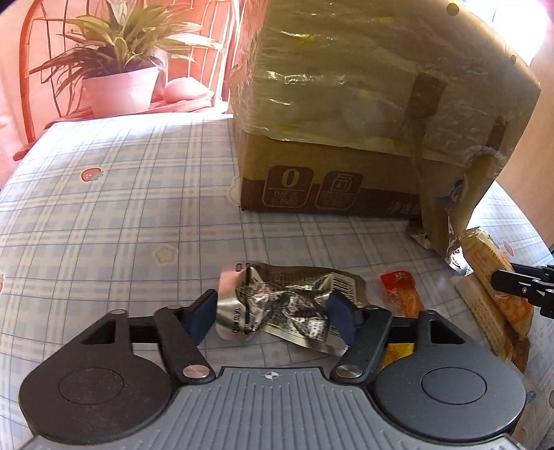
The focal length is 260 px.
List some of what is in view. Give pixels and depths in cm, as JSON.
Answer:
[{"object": "crinkly silver snack packet", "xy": [283, 305], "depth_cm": 14.6}]

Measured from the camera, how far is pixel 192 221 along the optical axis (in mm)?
207

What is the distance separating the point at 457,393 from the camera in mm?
42

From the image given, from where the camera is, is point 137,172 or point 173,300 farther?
point 137,172

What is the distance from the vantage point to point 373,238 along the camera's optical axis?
0.755 feet

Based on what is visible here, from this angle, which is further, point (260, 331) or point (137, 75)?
point (137, 75)

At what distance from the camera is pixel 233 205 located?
226mm

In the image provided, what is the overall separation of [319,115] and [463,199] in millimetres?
179

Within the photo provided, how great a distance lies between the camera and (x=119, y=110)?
14.42 inches

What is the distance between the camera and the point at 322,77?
13.2 cm

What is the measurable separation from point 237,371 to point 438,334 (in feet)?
0.236

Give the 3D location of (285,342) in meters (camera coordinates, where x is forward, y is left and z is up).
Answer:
(0.149, -0.008, -0.067)

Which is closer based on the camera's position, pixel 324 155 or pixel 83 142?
pixel 324 155

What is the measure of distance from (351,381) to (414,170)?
7.19 inches

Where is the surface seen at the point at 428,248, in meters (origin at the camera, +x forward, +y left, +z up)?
(0.231, -0.161, -0.015)

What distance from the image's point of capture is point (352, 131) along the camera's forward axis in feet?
0.535

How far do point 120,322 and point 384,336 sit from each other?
9.3cm

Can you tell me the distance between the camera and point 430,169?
193 millimetres
